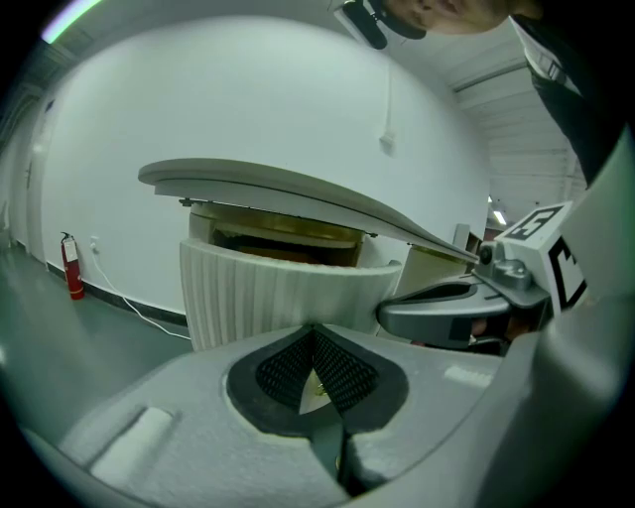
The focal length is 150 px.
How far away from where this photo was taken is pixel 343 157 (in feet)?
2.30

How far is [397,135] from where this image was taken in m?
0.74

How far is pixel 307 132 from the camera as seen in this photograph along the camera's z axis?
2.055 feet

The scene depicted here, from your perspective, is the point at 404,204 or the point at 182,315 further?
the point at 404,204

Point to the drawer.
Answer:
(268,294)

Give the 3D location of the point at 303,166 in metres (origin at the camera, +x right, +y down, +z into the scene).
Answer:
(-0.064, -0.414, 0.665)

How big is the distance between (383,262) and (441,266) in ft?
1.53

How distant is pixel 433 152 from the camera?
0.84m

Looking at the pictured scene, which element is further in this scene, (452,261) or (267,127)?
(267,127)

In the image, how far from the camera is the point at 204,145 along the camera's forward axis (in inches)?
20.45

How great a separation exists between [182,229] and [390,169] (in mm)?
1185

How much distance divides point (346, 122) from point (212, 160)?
89.0 cm

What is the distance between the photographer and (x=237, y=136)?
0.55 meters

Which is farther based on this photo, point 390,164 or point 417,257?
point 390,164

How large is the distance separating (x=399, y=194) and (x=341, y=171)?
415mm

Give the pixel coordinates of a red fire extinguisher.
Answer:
(70, 268)

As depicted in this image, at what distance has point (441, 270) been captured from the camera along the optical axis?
50.4cm

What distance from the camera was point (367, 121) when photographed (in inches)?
26.68

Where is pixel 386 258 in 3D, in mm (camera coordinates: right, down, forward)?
(477, 47, 964)
